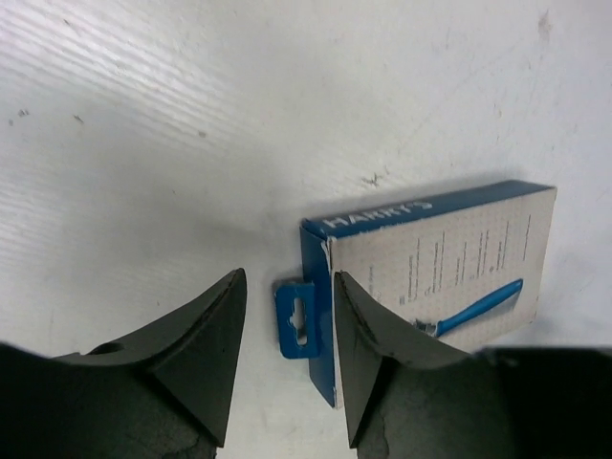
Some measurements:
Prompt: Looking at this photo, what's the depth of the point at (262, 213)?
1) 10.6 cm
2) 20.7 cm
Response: 2) 20.7 cm

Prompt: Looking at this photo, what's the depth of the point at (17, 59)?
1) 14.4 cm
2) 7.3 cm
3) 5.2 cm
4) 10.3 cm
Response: 1) 14.4 cm

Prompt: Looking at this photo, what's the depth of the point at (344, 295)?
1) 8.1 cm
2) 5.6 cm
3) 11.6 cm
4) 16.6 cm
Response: 3) 11.6 cm

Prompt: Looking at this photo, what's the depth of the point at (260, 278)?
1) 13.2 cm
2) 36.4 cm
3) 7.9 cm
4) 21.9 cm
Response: 4) 21.9 cm

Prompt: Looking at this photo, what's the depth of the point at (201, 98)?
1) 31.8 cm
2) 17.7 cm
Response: 2) 17.7 cm

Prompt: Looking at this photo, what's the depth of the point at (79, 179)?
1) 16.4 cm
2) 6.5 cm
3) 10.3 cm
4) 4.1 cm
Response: 1) 16.4 cm

